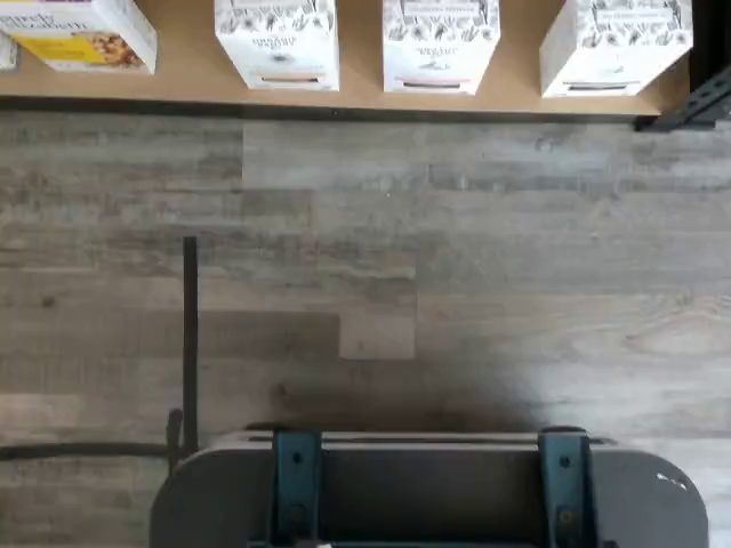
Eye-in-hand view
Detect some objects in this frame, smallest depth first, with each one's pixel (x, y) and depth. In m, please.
1. white tea box: [593, 47]; 0.719 m
2. white tea box: [430, 46]; 0.728 m
3. white tea box: [271, 43]; 0.746 m
4. white yellow food box: [98, 35]; 0.777 m
5. white tea box: [8, 48]; 0.884 m

